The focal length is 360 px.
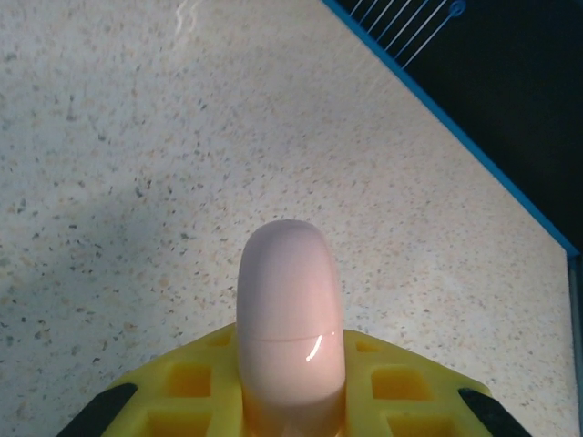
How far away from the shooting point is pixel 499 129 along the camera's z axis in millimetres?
480

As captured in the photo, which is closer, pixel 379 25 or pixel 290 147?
pixel 290 147

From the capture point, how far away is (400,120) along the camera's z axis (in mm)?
389

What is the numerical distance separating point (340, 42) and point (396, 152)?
0.170 meters

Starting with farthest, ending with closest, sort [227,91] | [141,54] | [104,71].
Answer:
[227,91], [141,54], [104,71]

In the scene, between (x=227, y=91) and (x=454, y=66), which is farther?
(x=454, y=66)

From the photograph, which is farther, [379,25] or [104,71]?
[379,25]

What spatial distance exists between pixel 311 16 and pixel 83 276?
1.293ft

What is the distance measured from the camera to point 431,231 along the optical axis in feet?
0.986

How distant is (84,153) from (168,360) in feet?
0.470

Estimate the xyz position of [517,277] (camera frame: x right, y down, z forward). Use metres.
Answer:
(0.219, 0.057, 0.339)

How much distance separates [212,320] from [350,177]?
16.5 centimetres

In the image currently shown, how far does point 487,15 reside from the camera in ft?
1.422

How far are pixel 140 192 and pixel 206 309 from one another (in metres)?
0.068

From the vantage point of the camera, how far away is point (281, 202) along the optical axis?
0.227 meters

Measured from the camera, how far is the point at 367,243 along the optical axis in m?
0.249

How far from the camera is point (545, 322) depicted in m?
0.320

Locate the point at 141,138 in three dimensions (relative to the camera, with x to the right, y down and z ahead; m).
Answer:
(-0.083, -0.044, 0.196)

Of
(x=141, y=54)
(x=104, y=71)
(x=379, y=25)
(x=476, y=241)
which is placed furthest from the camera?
(x=379, y=25)

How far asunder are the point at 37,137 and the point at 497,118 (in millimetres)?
514

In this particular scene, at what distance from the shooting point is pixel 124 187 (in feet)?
0.574

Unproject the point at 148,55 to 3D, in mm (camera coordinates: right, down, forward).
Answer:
(-96, -109, 235)

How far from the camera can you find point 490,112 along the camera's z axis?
1.564 feet
